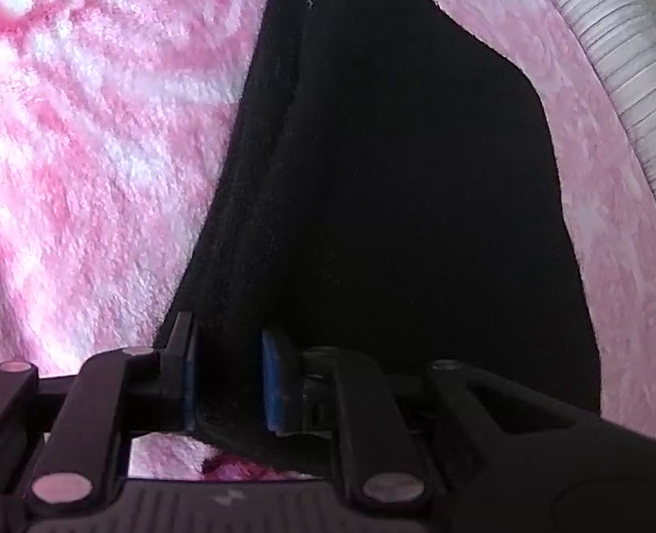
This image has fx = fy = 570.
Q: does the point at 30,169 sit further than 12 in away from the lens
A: no
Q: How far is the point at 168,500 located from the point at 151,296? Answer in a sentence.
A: The distance is about 4.8 in.
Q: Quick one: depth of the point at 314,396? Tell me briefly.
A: Looks like 4.0 in.
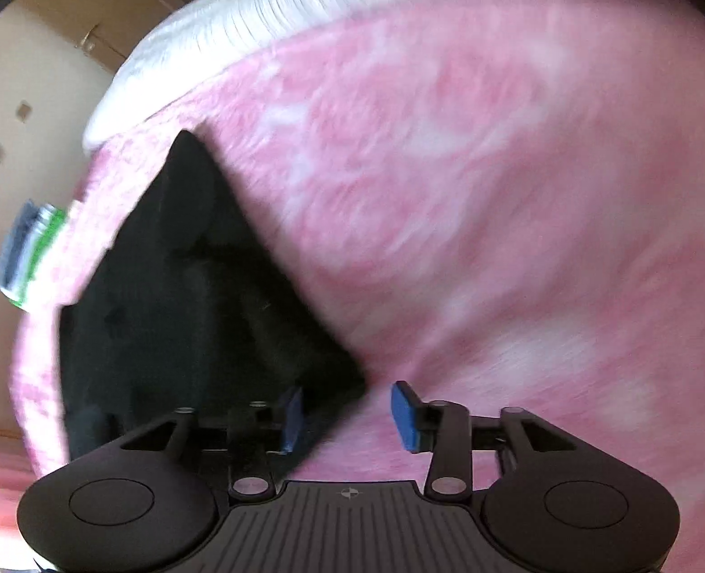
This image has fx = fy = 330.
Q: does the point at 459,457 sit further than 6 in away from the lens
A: no
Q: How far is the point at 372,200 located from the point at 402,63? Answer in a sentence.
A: The distance is about 5.8 in.
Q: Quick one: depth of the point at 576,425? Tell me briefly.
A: Looks like 4.2 in.
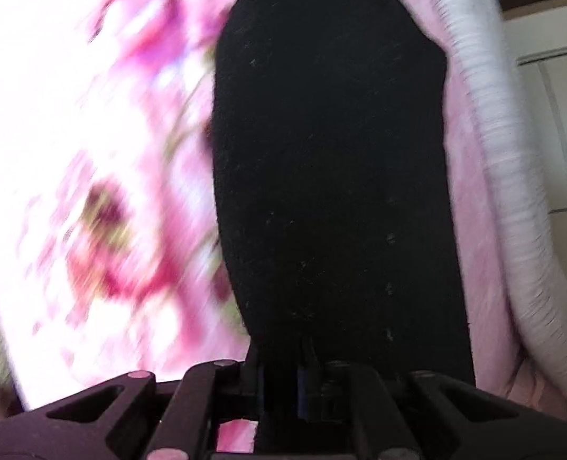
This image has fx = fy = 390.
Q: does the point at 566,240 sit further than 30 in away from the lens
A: yes
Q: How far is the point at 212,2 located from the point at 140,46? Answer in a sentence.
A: The distance is about 2.7 in.
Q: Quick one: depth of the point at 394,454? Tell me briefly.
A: Looks like 2.3 in.
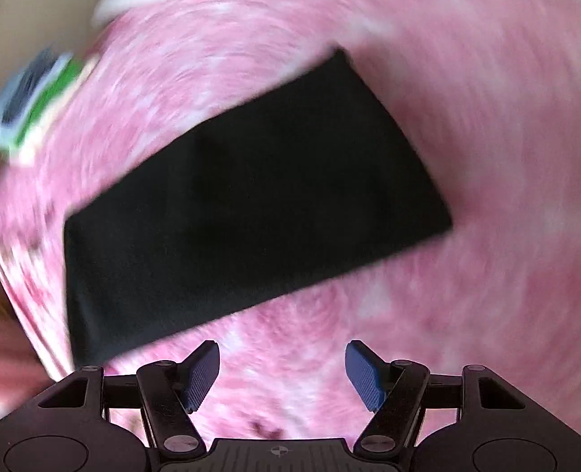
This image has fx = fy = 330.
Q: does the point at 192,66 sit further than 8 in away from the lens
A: yes
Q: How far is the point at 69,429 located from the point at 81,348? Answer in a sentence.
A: The distance is about 13.1 in.
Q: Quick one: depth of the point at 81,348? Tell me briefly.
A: Looks like 12.2 in.
